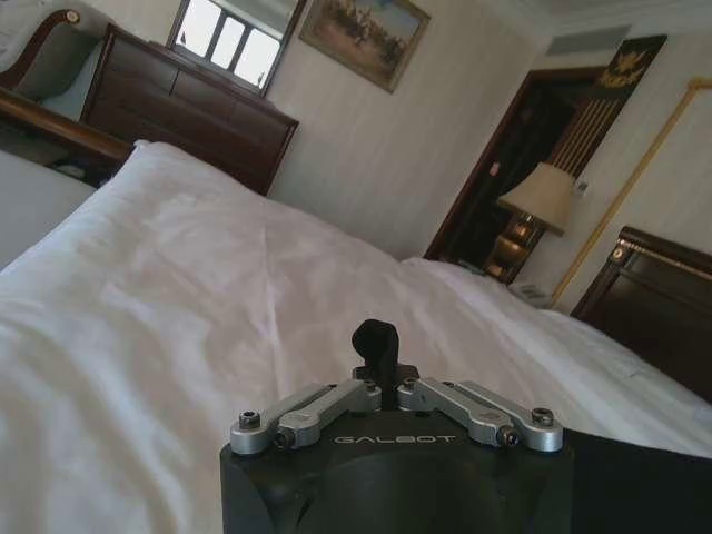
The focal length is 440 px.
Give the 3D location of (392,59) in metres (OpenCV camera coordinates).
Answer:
(0.251, -1.598, 3.268)

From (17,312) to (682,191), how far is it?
2.543 metres

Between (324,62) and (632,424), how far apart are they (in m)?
3.025

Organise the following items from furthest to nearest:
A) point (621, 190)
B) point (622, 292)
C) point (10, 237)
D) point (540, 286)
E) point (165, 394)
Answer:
1. point (540, 286)
2. point (621, 190)
3. point (622, 292)
4. point (10, 237)
5. point (165, 394)

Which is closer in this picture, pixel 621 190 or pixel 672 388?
pixel 672 388

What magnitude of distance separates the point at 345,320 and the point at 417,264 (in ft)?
3.801

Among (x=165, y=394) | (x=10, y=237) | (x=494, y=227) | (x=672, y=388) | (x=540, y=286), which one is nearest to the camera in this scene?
(x=165, y=394)

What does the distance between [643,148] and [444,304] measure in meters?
1.858

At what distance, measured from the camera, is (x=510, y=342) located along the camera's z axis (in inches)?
48.78

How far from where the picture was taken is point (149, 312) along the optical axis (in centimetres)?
50.4

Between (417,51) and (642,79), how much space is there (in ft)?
5.017

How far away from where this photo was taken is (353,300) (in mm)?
893

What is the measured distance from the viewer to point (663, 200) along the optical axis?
2144mm

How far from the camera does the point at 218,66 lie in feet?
9.748

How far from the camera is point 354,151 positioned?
346.5 centimetres

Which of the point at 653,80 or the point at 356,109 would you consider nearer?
the point at 653,80

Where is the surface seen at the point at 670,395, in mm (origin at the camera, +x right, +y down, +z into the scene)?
(1035, 406, 1449)

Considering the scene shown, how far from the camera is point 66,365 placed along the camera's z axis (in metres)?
0.373

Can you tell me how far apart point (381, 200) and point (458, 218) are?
0.694 meters

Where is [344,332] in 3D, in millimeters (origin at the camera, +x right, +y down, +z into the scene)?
(-24, 98, 734)

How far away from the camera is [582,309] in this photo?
225.2cm

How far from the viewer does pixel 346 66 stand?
3203 millimetres

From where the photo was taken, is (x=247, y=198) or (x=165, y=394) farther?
(x=247, y=198)
